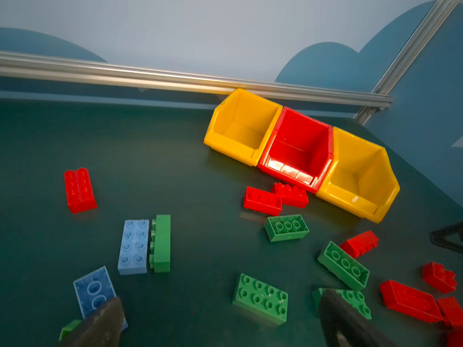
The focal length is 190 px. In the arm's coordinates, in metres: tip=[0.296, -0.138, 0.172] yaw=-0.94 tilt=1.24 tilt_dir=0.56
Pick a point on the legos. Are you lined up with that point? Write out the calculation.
Legos: at (260, 298)
Going straight down, the gripper lands: below the image
Error right in the image: about 0.085 m
Error up in the image: about 0.047 m
Image right, in the arm's axes = (cos(yaw), sin(yaw)) = (cos(-0.94), sin(-0.94)) = (0.590, -0.808)
Image up, in the arm's axes = (-sin(yaw), cos(yaw)) = (0.808, 0.590)
Move = error right * image right + error up * image up = 0.085 * (0.590, -0.808) + 0.047 * (0.808, 0.590) = (0.088, -0.041) m
Target = tip + move = (0.296, -0.138) + (0.088, -0.041) = (0.384, -0.179) m
Distance to move = sqrt(0.088^2 + (-0.041)^2) = 0.097 m
Lined up (within 0.02 m)? 0.097 >= 0.02, so no
